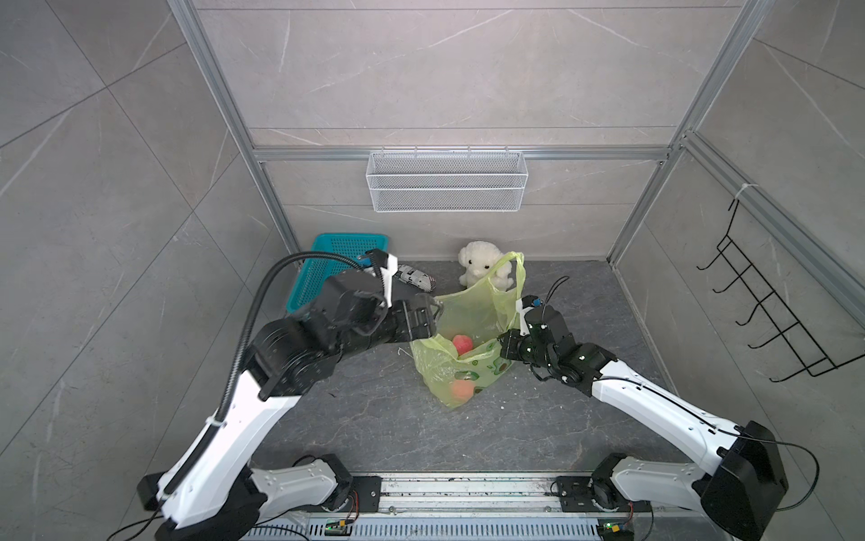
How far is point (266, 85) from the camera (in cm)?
81.4
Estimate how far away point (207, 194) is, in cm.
79.0
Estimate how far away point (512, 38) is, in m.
0.733
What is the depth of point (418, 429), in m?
0.850
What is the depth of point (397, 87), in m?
0.809
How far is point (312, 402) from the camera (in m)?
0.898
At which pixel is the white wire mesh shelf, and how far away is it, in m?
(498, 185), 0.900 m
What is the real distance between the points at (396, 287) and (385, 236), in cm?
20.2
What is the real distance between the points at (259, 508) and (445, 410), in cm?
51.0
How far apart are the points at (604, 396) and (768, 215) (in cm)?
52.5
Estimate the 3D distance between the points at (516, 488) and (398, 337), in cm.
53.2
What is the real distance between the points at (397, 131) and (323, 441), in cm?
83.9
